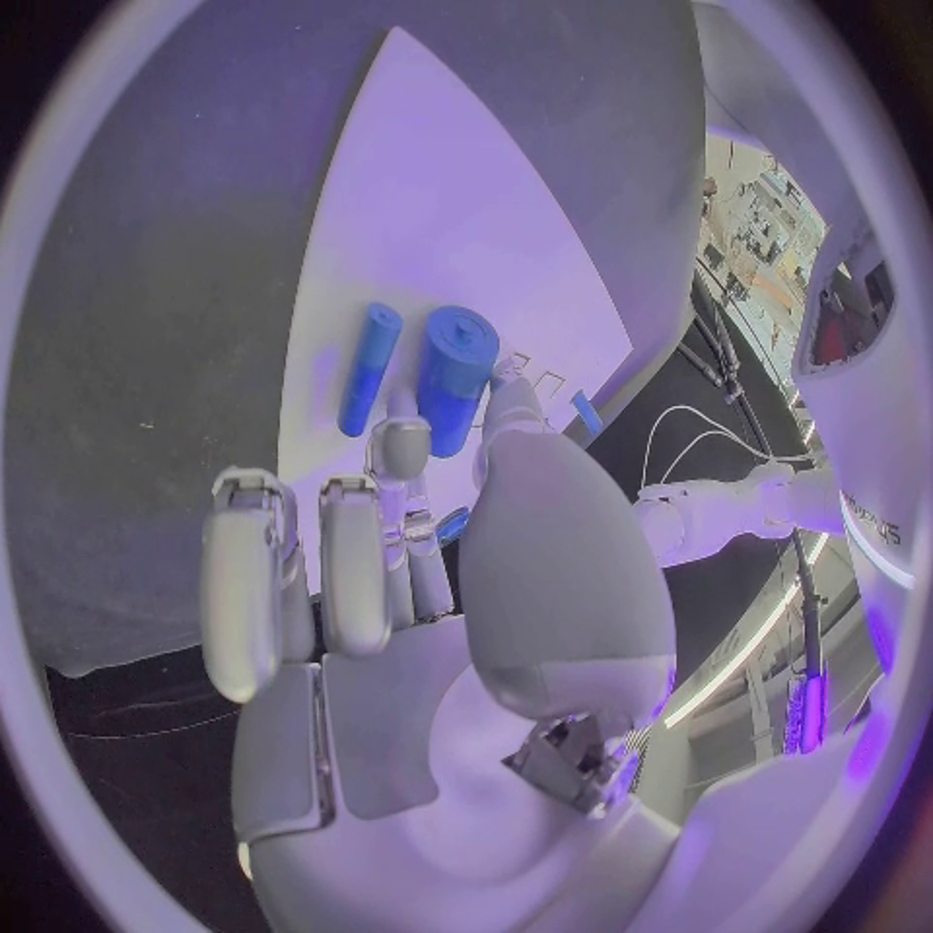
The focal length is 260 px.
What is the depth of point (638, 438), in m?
0.651
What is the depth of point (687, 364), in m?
0.556
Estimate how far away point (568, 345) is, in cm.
20.3
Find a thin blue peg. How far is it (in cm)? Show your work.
Location: (366, 368)
Edges: (345, 435), (388, 308)
Size in the image = sqrt((388 - 345)^2 + (435 - 308)^2) = 134 px
Actual size: about 5.1 cm
Distance from the camera = focal length * actual size / size in the image = 260 * 5.1 / 134 = 9.9 cm
